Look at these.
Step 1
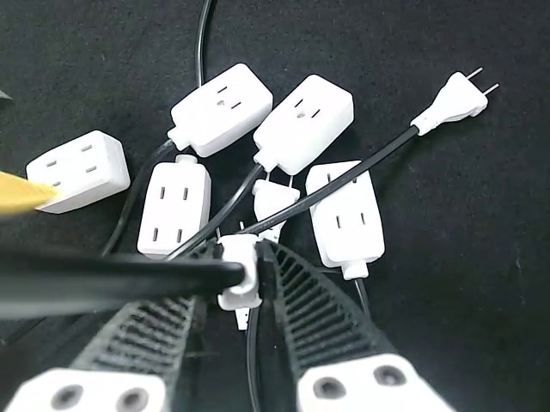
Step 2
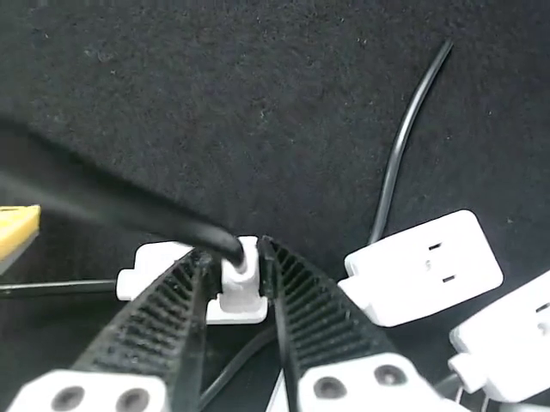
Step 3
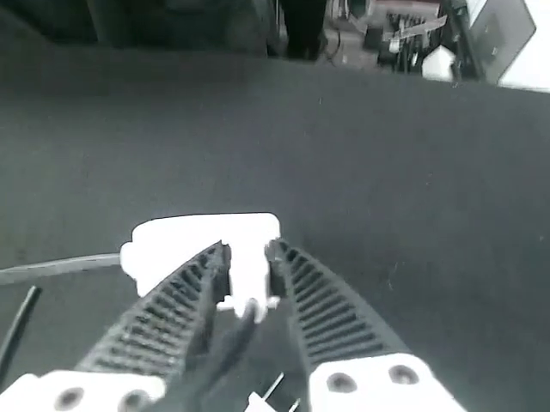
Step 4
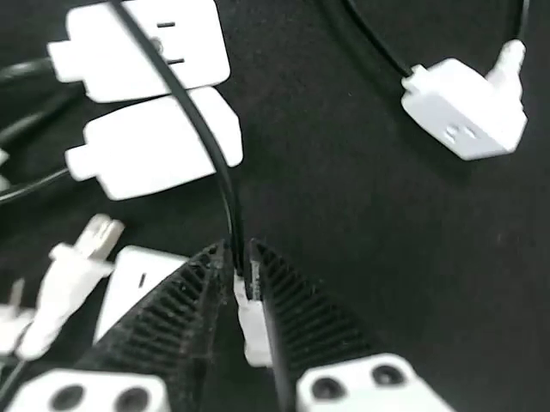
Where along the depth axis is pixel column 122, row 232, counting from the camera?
In this image, the depth of pixel column 122, row 232 is roughly 15.5 cm.
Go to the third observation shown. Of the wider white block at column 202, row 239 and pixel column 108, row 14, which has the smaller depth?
The wider white block at column 202, row 239 and pixel column 108, row 14 differ in depth, and the closer of them is the wider white block at column 202, row 239.
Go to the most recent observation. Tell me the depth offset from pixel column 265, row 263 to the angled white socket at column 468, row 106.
The front-to-back separation from pixel column 265, row 263 back to the angled white socket at column 468, row 106 is 4.7 cm.
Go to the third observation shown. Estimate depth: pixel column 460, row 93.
The photo places pixel column 460, row 93 at a depth of 27.8 cm.
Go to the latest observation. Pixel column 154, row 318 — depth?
From the lens, pixel column 154, row 318 is about 9.4 cm away.
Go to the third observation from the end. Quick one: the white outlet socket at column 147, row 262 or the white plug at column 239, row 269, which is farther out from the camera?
Between the white plug at column 239, row 269 and the white outlet socket at column 147, row 262, the more distant from the lens is the white outlet socket.
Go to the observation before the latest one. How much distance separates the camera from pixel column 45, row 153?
The camera is separated from pixel column 45, row 153 by 25.2 cm.
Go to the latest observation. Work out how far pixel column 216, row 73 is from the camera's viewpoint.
The distance between the lens and pixel column 216, row 73 is 13.8 cm.
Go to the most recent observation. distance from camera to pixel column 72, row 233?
Looking through the camera, pixel column 72, row 233 is about 15.0 cm away.
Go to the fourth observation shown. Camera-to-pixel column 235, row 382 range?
The range from the camera to pixel column 235, row 382 is 17.3 cm.
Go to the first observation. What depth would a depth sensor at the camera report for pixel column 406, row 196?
The camera sees pixel column 406, row 196 at a depth of 20.2 cm.
